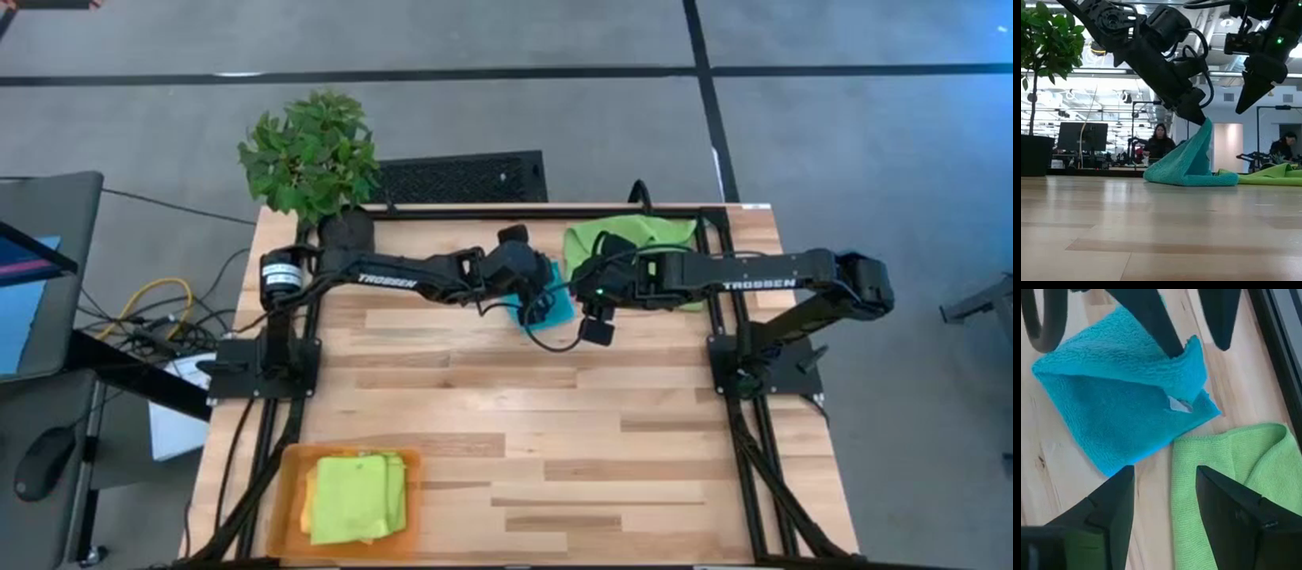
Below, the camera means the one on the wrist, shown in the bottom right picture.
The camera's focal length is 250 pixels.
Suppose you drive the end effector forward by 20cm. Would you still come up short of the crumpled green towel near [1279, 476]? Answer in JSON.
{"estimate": false}
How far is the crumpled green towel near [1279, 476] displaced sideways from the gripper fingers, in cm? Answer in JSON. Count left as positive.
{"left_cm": -14.8}
